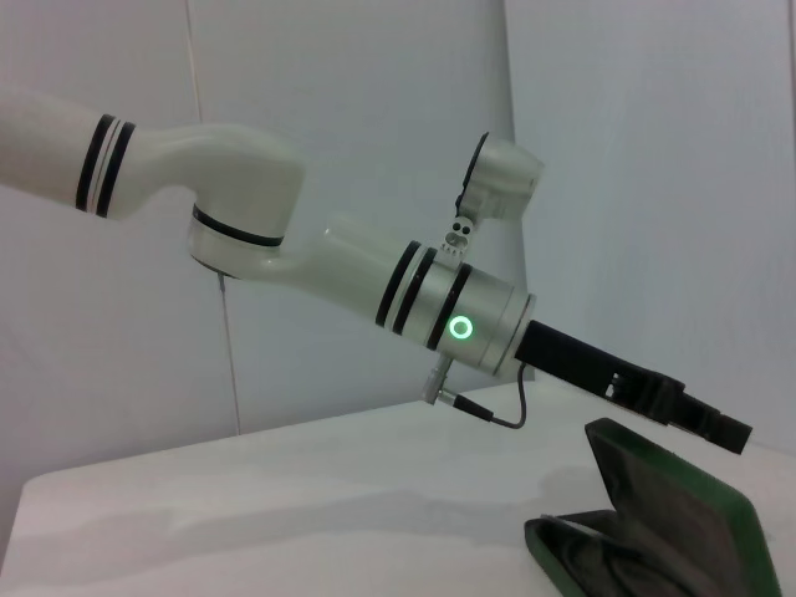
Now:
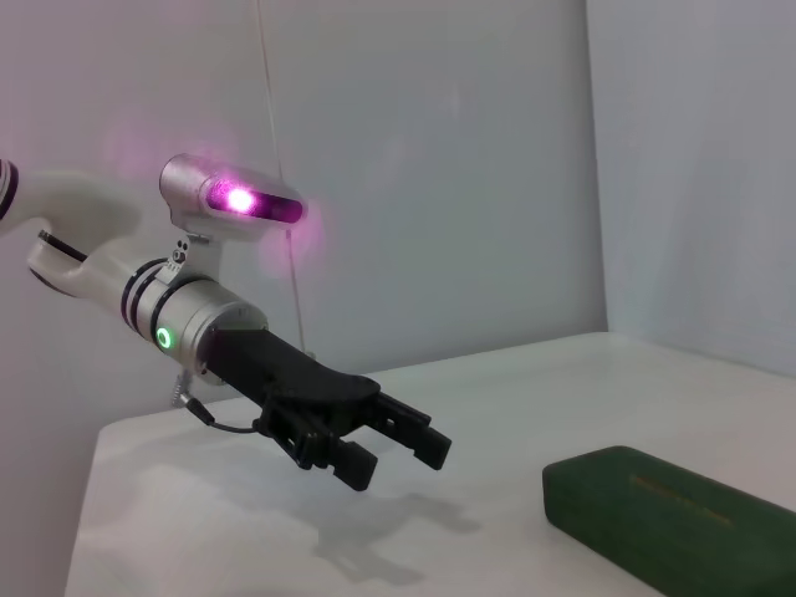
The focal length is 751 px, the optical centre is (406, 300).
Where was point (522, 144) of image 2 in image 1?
[452, 202]
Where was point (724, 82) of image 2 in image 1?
[633, 151]
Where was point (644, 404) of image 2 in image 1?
[563, 454]
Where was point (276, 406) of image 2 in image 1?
moved
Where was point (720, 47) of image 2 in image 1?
[629, 119]
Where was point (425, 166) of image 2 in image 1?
[358, 221]
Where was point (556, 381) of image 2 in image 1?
[482, 431]
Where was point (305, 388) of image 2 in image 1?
moved
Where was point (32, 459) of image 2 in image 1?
out of view
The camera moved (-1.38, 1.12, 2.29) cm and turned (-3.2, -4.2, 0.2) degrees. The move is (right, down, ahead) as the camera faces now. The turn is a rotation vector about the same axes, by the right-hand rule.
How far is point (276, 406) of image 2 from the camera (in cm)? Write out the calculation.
Match in image 1: it moved, so can't triangulate
Depth ≈ 40.5 cm
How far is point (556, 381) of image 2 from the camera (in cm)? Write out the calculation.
Match in image 1: (482, 431)
Lens distortion: small
With the camera's turn undone = (482, 431) rotated by (3.2, 4.2, -0.2) degrees = (538, 389)
Disparity in x = 538 − 556 = -18 px
Pixels from centre = 538 − 406 = 132 px
Depth = (focal length × move right − pixels from centre × move ahead) ÷ disparity = (751 × (-1.38) − 132 × 2.29) ÷ (-18) = (-1036.38 − 302.28) ÷ (-18) = -1338.66 ÷ (-18) = 74.4 cm
